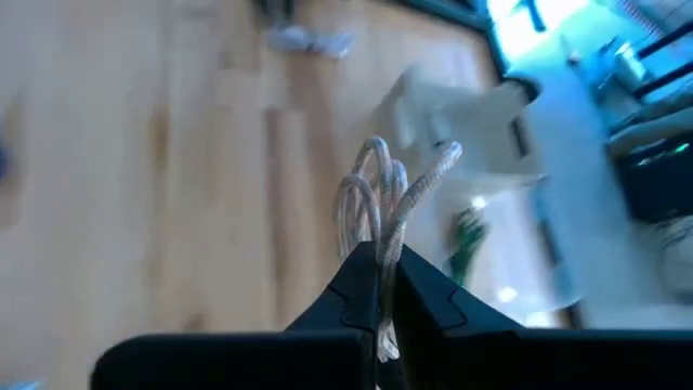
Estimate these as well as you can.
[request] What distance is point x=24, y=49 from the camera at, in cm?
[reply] 28.3 centimetres
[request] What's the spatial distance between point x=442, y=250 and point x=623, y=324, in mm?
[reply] 2265 millimetres
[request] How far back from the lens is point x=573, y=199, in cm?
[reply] 217.3 centimetres
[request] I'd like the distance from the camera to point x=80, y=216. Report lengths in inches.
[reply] 10.4 inches
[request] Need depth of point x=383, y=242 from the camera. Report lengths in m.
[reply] 0.096 metres
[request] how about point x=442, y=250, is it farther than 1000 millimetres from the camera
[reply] Nope
